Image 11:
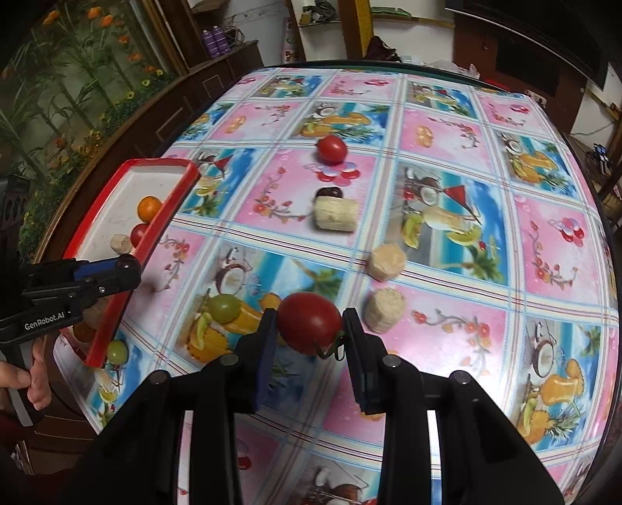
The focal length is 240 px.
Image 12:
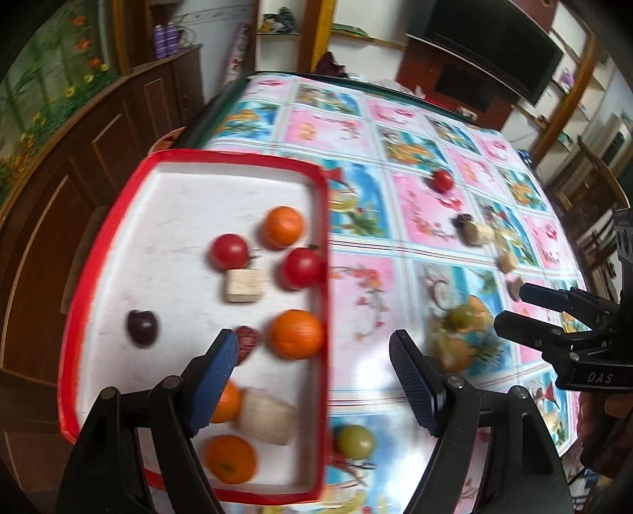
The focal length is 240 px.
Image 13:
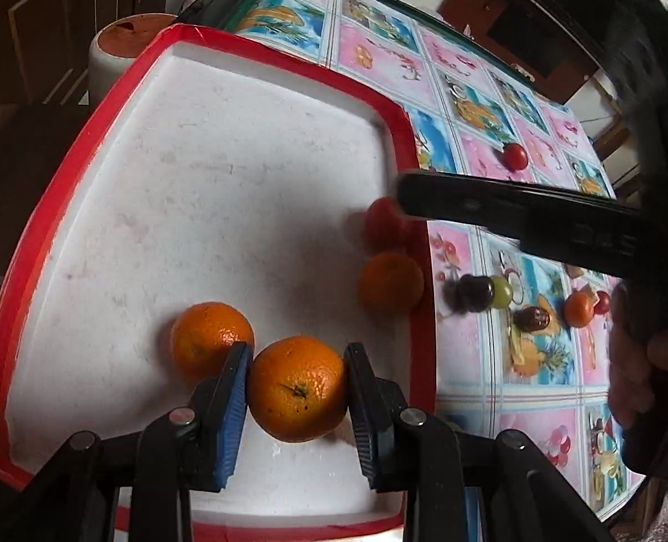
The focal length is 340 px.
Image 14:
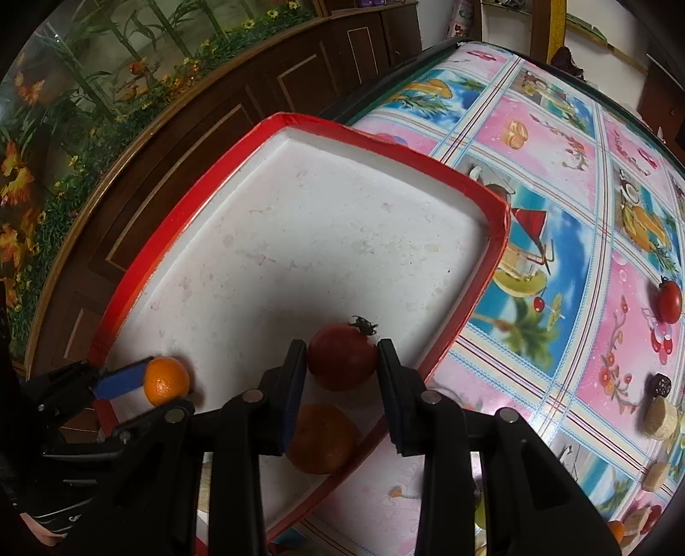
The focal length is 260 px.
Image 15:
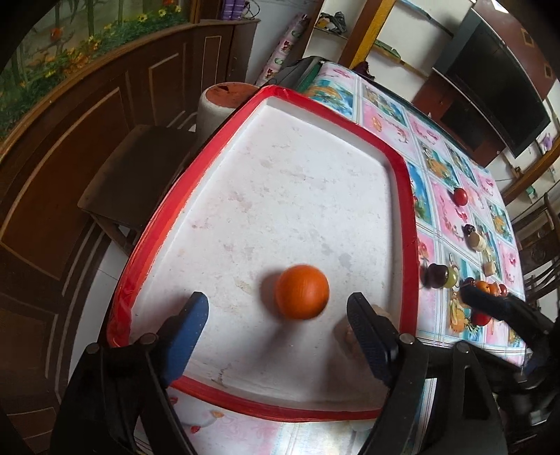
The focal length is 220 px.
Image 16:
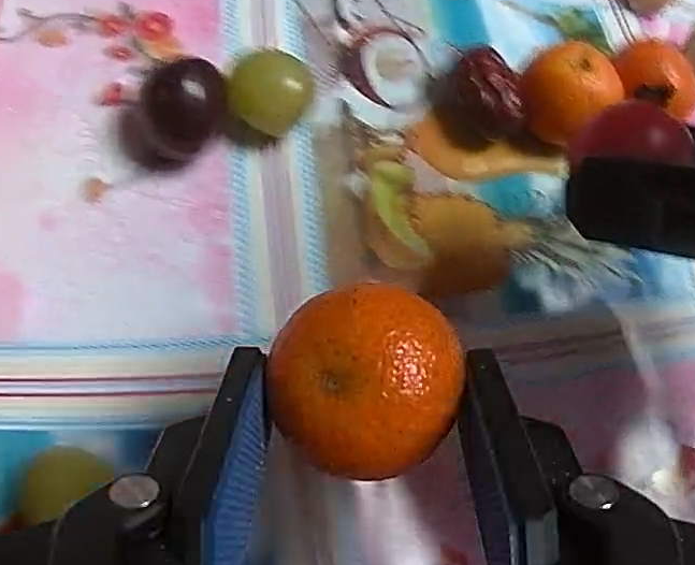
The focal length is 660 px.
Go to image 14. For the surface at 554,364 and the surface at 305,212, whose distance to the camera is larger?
The surface at 305,212.

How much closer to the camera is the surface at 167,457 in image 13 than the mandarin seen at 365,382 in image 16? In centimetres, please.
4.6 centimeters.

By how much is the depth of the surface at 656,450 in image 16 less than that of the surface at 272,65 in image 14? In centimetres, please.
50.0 centimeters.

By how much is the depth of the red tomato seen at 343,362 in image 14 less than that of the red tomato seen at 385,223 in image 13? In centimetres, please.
9.9 centimeters.

